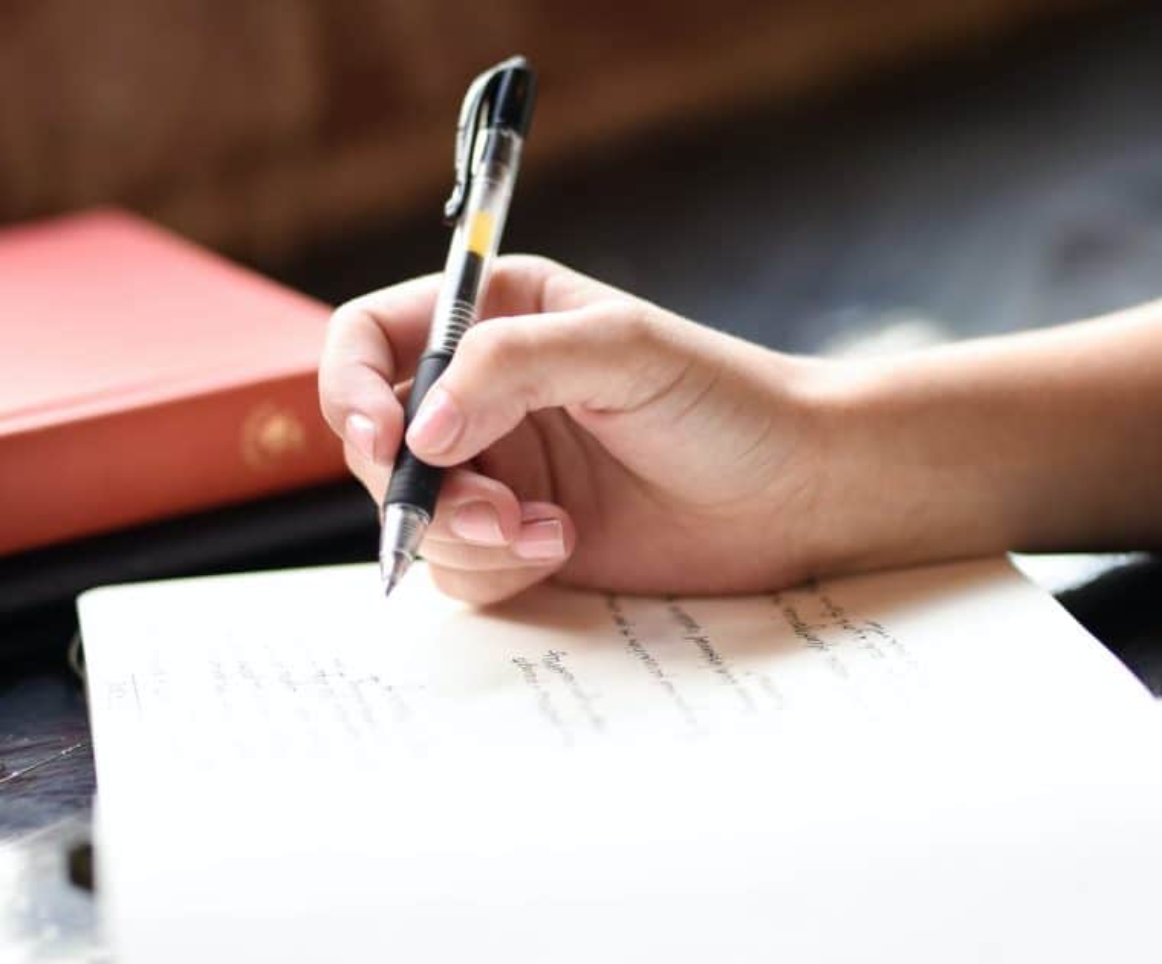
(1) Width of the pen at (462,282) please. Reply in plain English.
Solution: Around 1.1 cm across.
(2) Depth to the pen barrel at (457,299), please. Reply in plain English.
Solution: Roughly 69.1 cm.
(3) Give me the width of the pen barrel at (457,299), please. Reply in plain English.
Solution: 1.0 cm, roughly.
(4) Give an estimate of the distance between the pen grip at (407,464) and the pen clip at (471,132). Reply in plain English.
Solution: The distance is about 10.3 cm.
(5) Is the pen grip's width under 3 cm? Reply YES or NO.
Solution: YES
